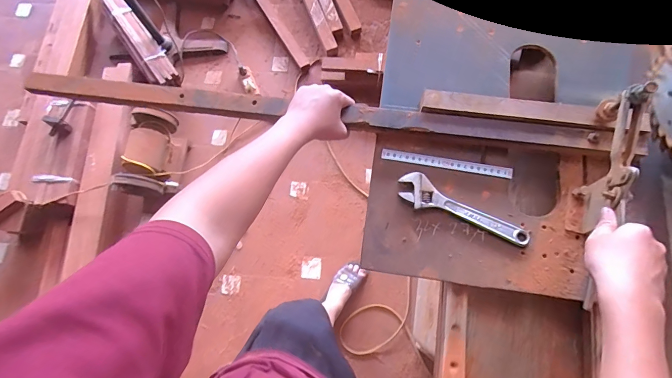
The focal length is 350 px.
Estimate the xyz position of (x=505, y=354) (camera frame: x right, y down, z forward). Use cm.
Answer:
(24.9, 24.3, 52.1)

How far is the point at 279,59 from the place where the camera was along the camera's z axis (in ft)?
5.53

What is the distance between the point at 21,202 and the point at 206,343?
90.4 cm

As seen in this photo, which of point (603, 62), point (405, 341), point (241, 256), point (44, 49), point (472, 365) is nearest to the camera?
point (472, 365)

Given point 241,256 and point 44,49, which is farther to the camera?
point 44,49

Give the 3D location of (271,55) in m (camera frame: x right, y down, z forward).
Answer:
(-0.311, -0.637, 1.698)

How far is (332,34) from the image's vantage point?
1.64 metres

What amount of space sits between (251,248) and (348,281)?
402mm

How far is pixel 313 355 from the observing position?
21.19 inches

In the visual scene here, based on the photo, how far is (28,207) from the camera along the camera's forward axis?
1.39 m

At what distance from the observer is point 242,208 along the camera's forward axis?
354mm

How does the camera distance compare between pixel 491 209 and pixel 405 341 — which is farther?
pixel 405 341

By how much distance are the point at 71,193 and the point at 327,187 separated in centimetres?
96.6

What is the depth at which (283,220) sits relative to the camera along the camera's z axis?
1418 mm

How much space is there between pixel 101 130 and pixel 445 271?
1474mm

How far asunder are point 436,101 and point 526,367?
1.361ft

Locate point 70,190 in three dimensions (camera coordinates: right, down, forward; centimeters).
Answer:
(-100.0, 0.5, 133.9)

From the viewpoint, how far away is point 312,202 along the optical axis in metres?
1.43

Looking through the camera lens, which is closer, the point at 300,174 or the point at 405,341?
the point at 405,341

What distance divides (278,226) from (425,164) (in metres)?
0.95

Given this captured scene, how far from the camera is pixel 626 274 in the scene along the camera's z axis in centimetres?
35.8

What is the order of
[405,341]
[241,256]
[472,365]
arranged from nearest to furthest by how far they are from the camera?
1. [472,365]
2. [405,341]
3. [241,256]

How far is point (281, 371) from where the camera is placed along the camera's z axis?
46.9 cm
